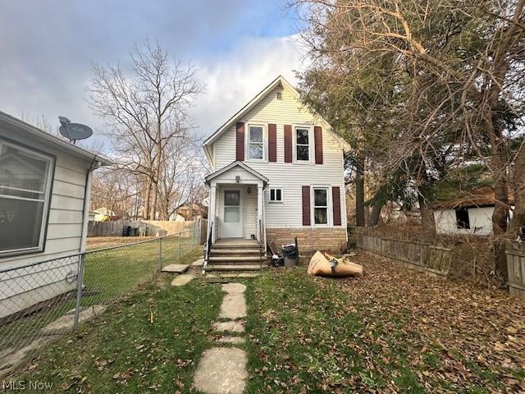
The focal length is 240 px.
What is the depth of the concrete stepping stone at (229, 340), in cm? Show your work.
Endpoints: (217, 340), (245, 341)
Real size ≈ 37.9 cm
Apparent size = √((245 - 217)² + (341 - 340)²) = 28 px
Depth = focal length · real size / apparent size = 240 · 37.9 / 28 = 324.9 cm
